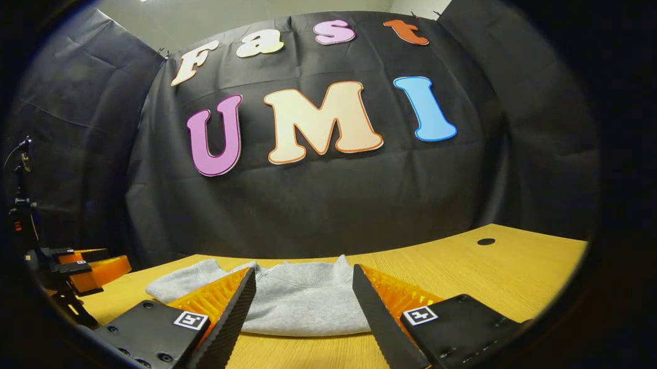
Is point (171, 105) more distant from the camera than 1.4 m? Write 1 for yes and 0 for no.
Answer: 0
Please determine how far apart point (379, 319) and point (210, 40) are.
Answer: 1.349 m
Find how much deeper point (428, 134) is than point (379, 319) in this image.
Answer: 0.539 m
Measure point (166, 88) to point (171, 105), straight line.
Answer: 0.149 m
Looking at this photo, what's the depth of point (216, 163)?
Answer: 0.645 m
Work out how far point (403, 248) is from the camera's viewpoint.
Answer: 0.594 m
